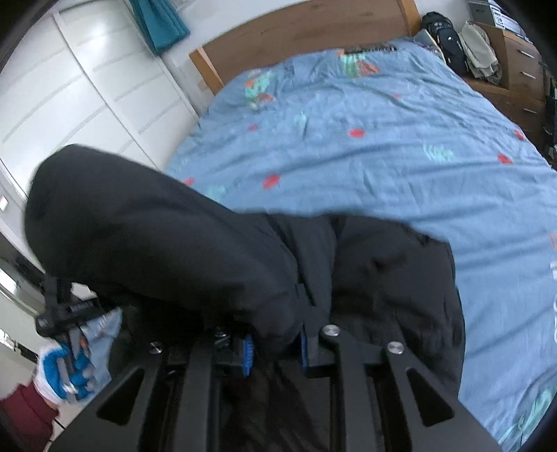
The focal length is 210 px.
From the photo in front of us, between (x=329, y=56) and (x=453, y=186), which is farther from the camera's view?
(x=329, y=56)

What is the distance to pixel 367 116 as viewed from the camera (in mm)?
480

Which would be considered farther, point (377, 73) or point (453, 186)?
point (377, 73)

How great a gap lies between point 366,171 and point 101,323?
815 millimetres

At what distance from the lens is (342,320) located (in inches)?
6.53

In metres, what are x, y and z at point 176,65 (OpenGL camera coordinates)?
(-0.784, 1.347, -1.164)

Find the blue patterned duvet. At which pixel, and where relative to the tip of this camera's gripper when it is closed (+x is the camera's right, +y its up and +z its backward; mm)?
(383,138), offset (240, 250, -271)

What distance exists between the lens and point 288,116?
0.67m

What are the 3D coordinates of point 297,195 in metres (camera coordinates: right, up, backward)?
(0.043, 0.075, -0.404)

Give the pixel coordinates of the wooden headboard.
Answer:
[306,31]

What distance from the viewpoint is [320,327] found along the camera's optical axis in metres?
0.08

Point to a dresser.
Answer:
(522,70)

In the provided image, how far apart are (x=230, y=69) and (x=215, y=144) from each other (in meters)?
0.89

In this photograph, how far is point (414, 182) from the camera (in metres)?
0.31

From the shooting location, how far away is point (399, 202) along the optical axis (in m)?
0.30

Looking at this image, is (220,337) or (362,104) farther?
(362,104)

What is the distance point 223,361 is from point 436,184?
38.8cm

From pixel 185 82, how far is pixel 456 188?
1873 mm

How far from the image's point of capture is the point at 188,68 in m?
1.20

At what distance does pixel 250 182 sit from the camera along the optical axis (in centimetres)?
49.5
